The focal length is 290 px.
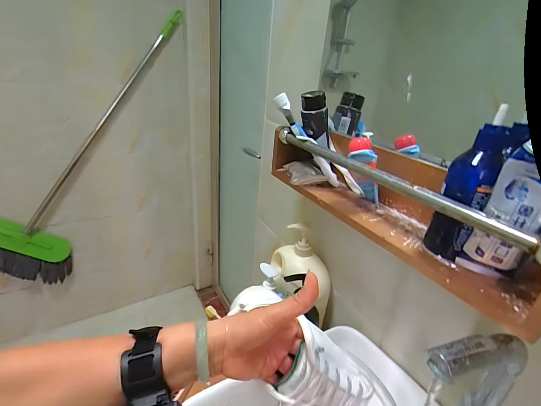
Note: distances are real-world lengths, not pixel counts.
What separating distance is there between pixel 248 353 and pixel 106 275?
147.8 cm

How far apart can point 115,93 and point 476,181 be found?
1.30 m

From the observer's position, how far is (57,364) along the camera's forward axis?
261 millimetres

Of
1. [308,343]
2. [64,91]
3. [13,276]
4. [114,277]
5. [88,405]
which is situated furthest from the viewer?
[114,277]

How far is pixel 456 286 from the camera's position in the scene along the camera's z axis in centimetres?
30.8

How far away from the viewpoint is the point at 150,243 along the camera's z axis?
1.58 meters

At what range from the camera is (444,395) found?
0.46m

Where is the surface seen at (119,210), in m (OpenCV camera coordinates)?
(-0.750, 0.039, 1.444)

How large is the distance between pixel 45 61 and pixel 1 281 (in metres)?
0.91

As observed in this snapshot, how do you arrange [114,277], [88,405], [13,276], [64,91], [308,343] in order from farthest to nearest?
1. [114,277]
2. [13,276]
3. [64,91]
4. [308,343]
5. [88,405]

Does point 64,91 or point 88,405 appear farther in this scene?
point 64,91

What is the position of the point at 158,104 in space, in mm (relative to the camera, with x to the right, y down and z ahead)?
(-533, -468, 1391)

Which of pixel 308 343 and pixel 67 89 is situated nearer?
pixel 308 343

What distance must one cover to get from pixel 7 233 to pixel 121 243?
17.78 inches

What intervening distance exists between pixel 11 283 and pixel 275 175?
135.1 centimetres

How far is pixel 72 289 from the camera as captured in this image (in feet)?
4.62

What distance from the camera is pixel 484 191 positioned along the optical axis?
0.30m

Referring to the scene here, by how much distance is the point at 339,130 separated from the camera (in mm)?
562

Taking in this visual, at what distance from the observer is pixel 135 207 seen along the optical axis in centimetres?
151.7

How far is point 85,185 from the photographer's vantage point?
1.31 m

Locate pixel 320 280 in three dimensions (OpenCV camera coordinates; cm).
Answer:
(10.9, 16.7, 63.2)

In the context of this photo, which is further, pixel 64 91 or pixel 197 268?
pixel 197 268

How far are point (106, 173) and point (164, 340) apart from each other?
1286mm
